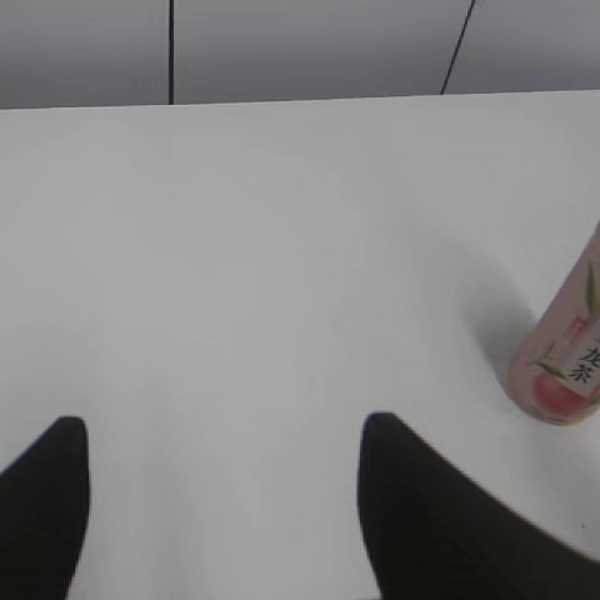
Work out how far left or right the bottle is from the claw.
22.8 centimeters to the right
